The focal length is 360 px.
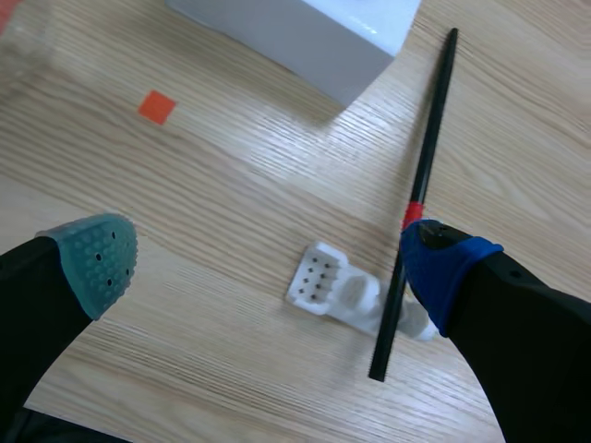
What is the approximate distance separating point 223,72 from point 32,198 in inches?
6.08

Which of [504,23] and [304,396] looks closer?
[304,396]

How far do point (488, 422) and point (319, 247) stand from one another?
0.701ft

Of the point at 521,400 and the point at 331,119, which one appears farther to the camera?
the point at 331,119

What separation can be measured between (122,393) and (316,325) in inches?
5.42

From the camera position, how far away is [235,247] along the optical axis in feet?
0.849

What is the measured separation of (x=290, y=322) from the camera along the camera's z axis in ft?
0.868

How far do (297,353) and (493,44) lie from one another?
32.4 cm

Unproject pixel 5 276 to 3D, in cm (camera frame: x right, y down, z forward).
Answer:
(-6.3, 1.2, 7.5)

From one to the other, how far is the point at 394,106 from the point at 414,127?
2.4 cm

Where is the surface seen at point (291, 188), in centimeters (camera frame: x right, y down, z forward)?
(-0.8, -2.3, 27.2)

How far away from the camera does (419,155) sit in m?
0.302

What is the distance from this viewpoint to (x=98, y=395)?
23.0 centimetres

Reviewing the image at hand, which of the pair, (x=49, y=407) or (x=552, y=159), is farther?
(x=552, y=159)

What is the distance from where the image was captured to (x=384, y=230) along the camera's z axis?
28.9 cm

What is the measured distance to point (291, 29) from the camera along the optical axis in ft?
0.757

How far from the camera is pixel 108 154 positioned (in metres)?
0.242

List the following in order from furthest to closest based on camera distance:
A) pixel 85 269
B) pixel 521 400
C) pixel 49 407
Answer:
pixel 49 407 → pixel 85 269 → pixel 521 400

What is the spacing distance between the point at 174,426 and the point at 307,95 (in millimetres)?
256

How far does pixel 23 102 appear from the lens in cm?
23.2

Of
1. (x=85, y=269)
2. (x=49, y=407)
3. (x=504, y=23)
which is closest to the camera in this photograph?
(x=85, y=269)

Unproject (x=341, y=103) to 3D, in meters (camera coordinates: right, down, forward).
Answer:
(0.032, -0.092, 0.287)

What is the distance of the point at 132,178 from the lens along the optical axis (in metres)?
0.245
